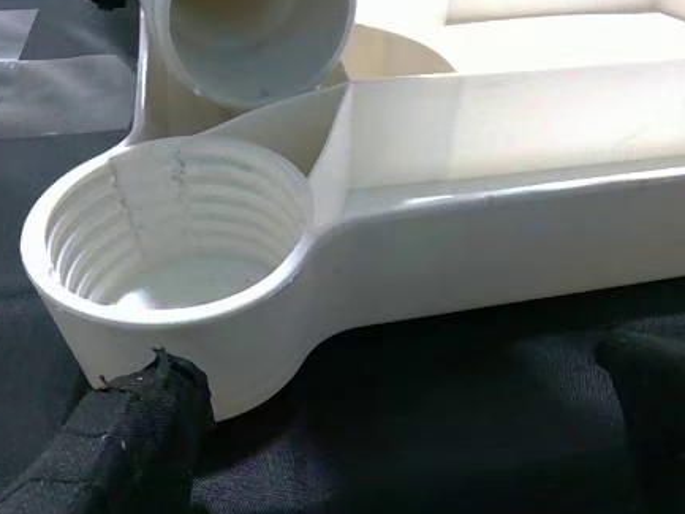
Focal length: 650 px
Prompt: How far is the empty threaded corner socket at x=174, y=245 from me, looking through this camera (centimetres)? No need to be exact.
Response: Approx. 18 cm.

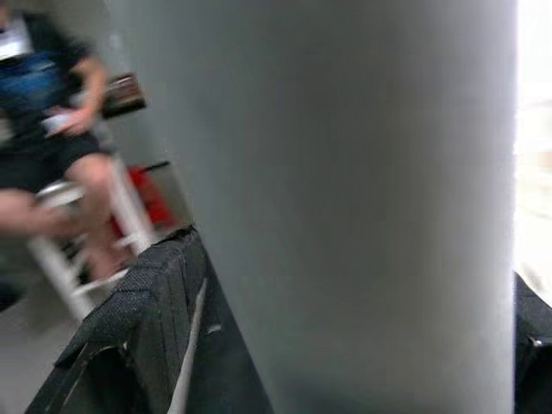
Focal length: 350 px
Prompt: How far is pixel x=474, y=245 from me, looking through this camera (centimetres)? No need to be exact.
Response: Approx. 5 cm.

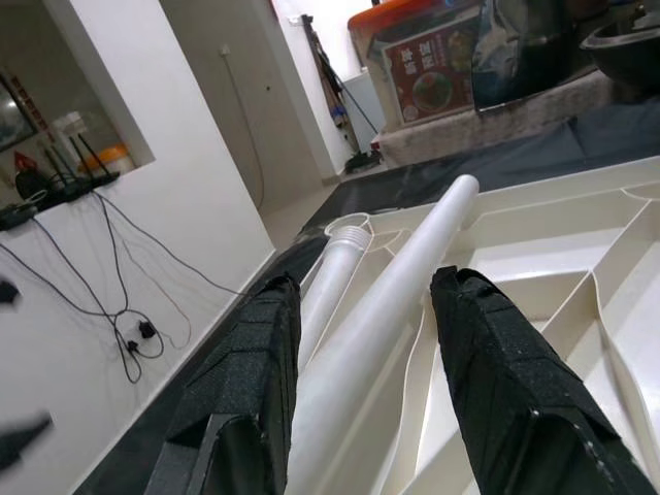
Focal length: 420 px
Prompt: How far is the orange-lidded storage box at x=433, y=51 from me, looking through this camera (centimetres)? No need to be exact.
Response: Approx. 91 cm.

